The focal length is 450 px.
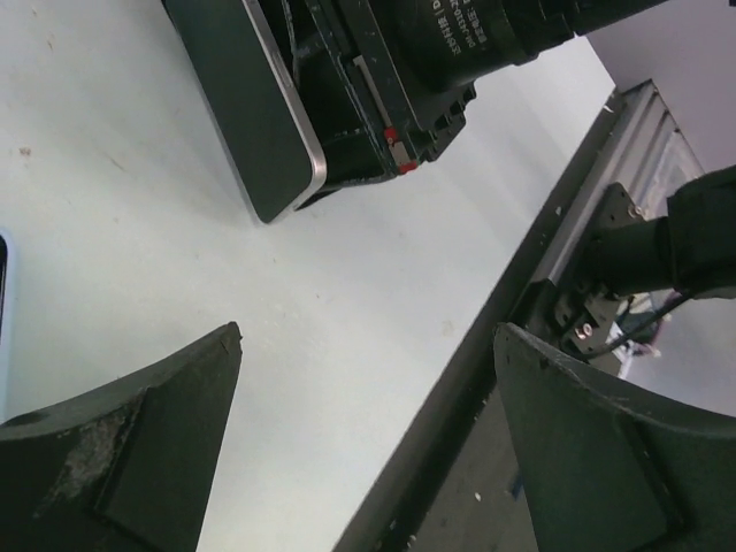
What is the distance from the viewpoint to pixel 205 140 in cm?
24.5

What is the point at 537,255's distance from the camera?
15.43 inches

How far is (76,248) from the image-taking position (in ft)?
0.667

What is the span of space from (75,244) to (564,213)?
0.393 meters

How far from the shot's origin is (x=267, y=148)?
22.0 cm

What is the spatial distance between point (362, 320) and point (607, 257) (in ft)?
0.809

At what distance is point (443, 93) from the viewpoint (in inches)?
7.12

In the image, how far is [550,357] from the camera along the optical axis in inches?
4.26

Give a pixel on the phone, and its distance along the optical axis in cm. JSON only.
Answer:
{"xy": [270, 115], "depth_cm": 20.7}

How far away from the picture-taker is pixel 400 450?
27.8 cm

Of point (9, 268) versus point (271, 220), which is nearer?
point (9, 268)

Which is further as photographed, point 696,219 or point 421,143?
point 696,219

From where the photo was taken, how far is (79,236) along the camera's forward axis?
0.205 meters

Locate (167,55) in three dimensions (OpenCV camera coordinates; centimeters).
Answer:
(-11.1, -12.2, 24.2)

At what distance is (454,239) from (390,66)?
0.188m

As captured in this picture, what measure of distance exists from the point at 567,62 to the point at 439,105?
382 mm

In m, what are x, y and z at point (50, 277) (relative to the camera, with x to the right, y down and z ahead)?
(-0.142, -0.001, 0.196)

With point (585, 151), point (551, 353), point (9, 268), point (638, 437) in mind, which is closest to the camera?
point (638, 437)
